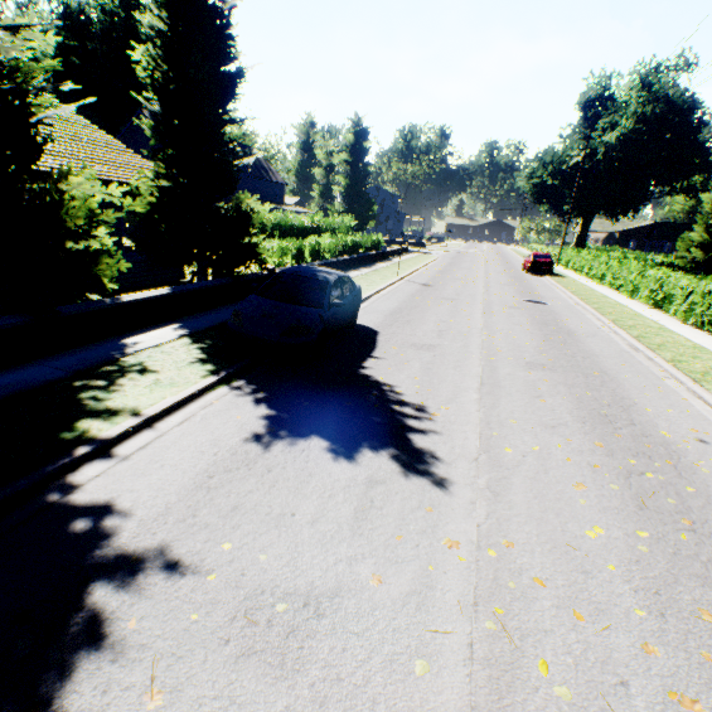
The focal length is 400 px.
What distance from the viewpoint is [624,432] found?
674 cm

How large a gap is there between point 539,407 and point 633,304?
17.1 metres

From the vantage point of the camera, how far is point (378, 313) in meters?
13.8

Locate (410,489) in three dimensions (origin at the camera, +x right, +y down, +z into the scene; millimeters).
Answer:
(623, 1546, 4715)

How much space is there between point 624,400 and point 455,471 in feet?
16.5

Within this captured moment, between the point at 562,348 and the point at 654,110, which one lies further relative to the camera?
the point at 654,110

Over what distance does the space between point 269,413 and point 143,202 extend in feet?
33.9

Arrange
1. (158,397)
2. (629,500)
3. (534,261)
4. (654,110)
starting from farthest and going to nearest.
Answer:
1. (654,110)
2. (534,261)
3. (158,397)
4. (629,500)

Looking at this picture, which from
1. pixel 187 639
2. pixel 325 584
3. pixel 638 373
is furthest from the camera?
pixel 638 373

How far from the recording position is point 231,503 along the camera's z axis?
4178mm

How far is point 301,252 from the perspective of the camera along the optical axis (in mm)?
19270

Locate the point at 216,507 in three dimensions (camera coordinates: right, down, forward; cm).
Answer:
(-144, 155, 410)

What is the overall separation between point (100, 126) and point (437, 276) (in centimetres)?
4424

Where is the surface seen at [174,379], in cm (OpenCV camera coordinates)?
(-308, 40, 672)

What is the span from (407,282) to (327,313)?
1368cm

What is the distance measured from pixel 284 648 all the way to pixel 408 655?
0.89 meters

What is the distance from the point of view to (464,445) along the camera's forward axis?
581cm

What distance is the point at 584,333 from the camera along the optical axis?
1364 cm

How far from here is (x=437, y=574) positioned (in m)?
3.61

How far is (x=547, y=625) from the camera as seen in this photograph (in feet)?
10.7

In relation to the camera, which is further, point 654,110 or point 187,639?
point 654,110

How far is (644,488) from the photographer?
5.26 metres

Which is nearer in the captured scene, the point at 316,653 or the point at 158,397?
the point at 316,653
